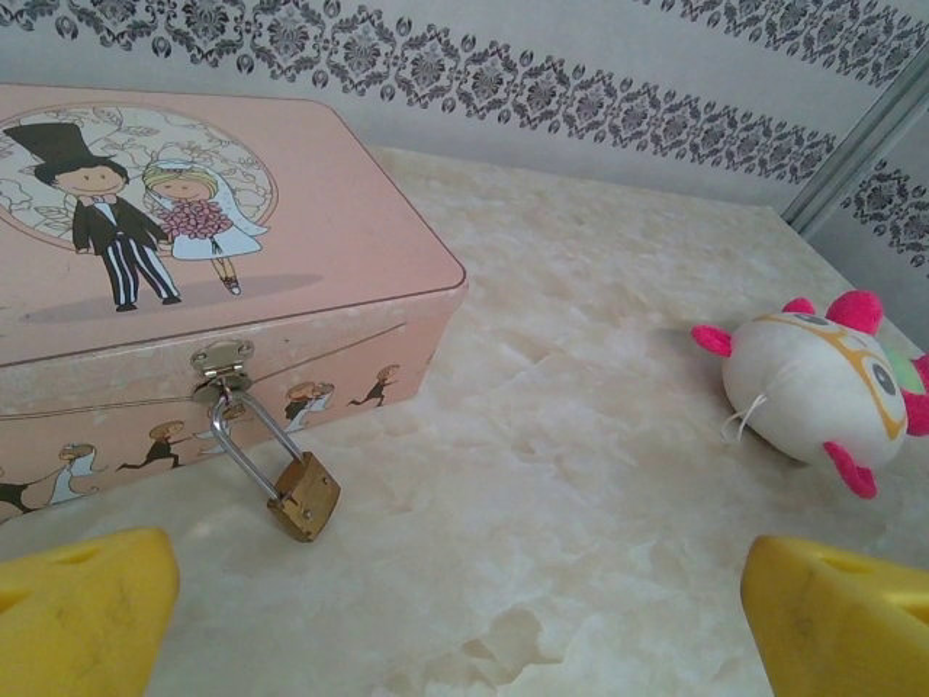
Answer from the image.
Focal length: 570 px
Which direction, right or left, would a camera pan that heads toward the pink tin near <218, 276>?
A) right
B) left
B
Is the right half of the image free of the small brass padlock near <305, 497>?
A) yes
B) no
A
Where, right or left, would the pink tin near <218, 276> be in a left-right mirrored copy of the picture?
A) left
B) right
B
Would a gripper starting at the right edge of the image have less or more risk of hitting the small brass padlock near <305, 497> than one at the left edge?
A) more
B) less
B
